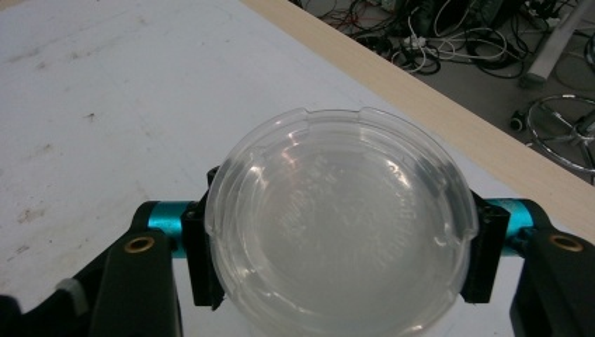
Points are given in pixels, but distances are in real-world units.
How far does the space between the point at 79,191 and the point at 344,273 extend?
287 mm

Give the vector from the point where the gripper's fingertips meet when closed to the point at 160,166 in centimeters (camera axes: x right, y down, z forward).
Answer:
(-13.7, -0.8, 17.3)

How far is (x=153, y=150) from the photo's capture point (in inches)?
11.67

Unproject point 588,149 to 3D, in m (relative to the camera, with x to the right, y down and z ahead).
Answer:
(0.893, -0.057, 0.929)

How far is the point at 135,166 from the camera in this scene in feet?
0.94

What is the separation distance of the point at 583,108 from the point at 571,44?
48.6cm

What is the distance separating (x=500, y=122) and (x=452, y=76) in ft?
0.93

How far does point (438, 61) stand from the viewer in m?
1.33

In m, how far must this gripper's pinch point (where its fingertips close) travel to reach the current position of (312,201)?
0.03

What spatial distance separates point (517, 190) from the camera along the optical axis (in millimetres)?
269

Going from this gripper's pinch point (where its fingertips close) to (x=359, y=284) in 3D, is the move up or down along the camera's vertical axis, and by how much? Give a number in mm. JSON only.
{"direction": "down", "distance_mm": 22}

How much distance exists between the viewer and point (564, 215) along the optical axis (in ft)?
0.83

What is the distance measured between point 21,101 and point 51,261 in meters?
0.21

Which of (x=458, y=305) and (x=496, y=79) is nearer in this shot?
(x=458, y=305)

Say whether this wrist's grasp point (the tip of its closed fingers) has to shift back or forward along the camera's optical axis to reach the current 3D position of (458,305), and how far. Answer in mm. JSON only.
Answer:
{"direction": "forward", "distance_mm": 101}

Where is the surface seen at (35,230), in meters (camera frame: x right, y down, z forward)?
(-0.220, 0.053, 0.254)

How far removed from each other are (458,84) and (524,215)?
1.38 meters

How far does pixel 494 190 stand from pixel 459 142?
0.07m

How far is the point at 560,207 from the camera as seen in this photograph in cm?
25.8

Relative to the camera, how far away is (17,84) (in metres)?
0.36

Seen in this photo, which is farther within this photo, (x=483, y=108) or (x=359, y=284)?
(x=483, y=108)

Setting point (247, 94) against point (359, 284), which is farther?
point (247, 94)

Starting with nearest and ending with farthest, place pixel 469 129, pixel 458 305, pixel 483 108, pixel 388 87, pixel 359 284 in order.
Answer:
1. pixel 359 284
2. pixel 458 305
3. pixel 469 129
4. pixel 388 87
5. pixel 483 108

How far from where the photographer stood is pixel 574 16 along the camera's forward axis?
132.6 cm

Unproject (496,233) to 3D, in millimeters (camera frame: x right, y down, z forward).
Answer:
(51, 17, 78)

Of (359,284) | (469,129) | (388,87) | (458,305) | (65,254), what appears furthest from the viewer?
(388,87)

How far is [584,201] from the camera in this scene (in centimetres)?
26.1
